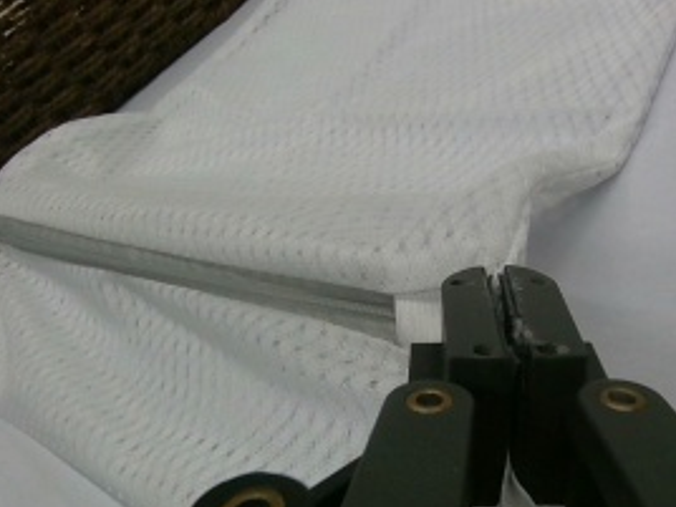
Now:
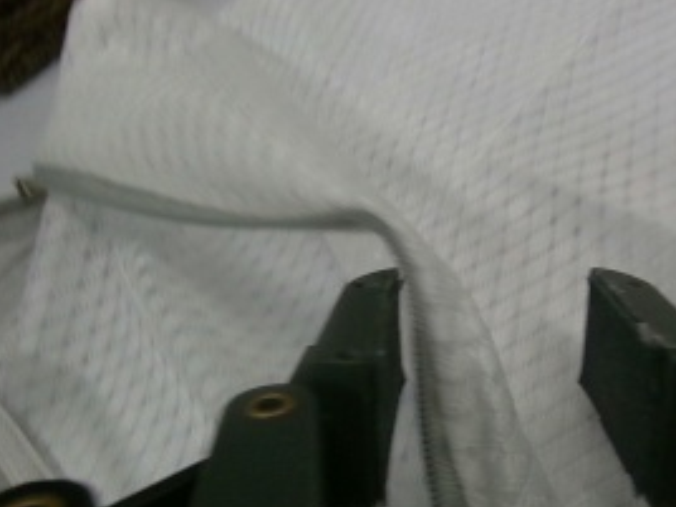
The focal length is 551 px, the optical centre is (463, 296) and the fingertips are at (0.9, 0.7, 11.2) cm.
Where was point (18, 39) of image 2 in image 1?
[3, 142]
